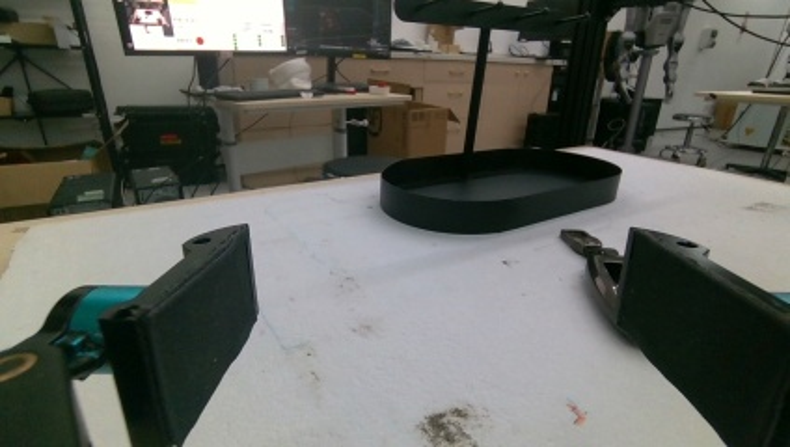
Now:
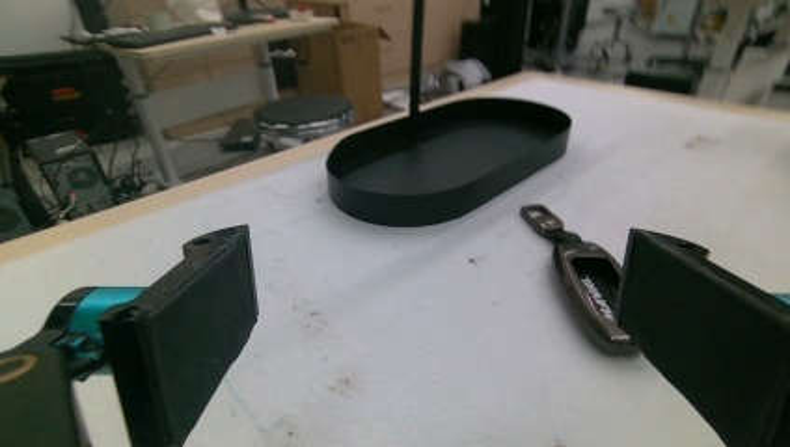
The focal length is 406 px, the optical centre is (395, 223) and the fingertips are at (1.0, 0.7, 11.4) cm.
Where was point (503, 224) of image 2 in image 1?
[542, 241]
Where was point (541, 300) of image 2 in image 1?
[570, 298]
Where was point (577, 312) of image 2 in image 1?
[607, 311]
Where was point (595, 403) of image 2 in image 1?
[613, 379]
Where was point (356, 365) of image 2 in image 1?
[379, 318]
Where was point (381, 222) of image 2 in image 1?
[423, 226]
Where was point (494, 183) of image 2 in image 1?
[538, 209]
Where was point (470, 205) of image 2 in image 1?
[512, 224]
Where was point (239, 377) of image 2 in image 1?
[271, 311]
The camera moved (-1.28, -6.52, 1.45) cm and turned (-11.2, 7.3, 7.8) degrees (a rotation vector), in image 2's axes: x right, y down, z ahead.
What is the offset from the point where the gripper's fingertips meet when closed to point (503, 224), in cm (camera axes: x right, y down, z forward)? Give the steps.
In image 1: (542, 241)
Lens distortion: small
Corrected for the turn = (542, 241) rotated by (11.2, -7.3, -7.8) degrees = (483, 146)
Shift in y = 146 - 224 = -78 px
Pixels from centre = 146 - 223 = -77 px
Depth = (focal length * move down - pixels from centre * move ahead) / shift = (406 * (-6.52) - (-77) * 1.45) / (-78) = (-2647.12 - (-111.65)) / (-78) = -2535.47 / (-78) = 32.5 cm
Right of the camera = (x - centre x) * depth / focal length = (503 - 395) * 32.5 / 406 = 8.6 cm
Down from the camera = (y - centre y) * depth / focal length = (224 - 223) * 32.5 / 406 = 0.1 cm
From the fingertips = (right, down, depth) - fingertips = (8.6, 0.1, 32.5) - (1.0, 0.7, 11.4) = (7.6, -0.6, 21.1) cm
Is that point where the fingertips would close? no
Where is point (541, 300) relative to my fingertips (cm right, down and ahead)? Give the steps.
In image 1: (570, 298)
Lens distortion: small
Corrected for the turn = (570, 298) rotated by (11.2, -7.3, -7.8) degrees = (513, 197)
Shift in y = 197 - 300 = -103 px
Pixels from centre = 197 - 223 = -26 px
Depth = (focal length * move down - pixels from centre * move ahead) / shift = (406 * (-6.52) - (-26) * 1.45) / (-103) = (-2647.12 - (-37.7)) / (-103) = -2609.42 / (-103) = 25.3 cm
Right of the camera = (x - centre x) * depth / focal length = (541 - 395) * 25.3 / 406 = 9.1 cm
Down from the camera = (y - centre y) * depth / focal length = (300 - 223) * 25.3 / 406 = 4.8 cm
From the fingertips = (right, down, depth) - fingertips = (9.1, 4.8, 25.3) - (1.0, 0.7, 11.4) = (8.1, 4.1, 13.9) cm
Is that point where the fingertips would close? no
